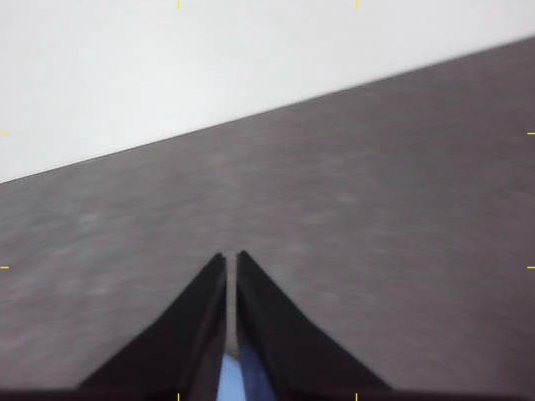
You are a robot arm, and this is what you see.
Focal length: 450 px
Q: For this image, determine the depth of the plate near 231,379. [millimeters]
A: About 383 millimeters.
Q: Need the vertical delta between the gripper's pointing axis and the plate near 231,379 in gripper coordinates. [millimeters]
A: Down by 240 millimeters.
